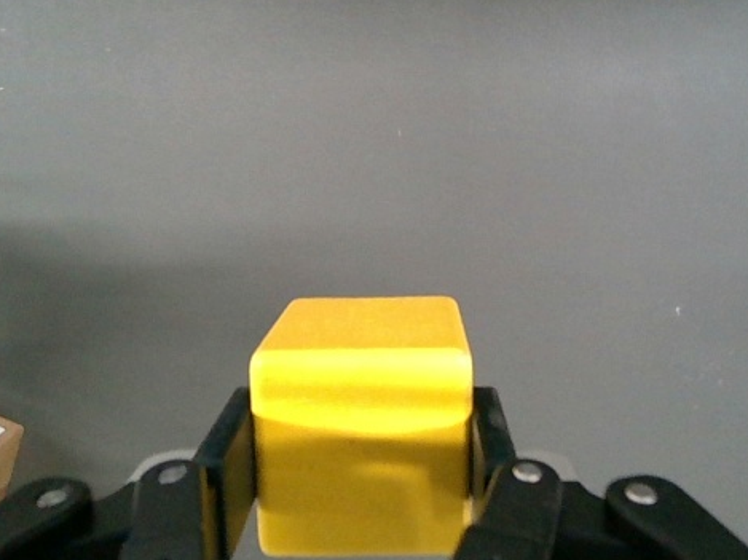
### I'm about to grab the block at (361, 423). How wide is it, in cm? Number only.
5.0

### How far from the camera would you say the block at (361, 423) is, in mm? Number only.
140

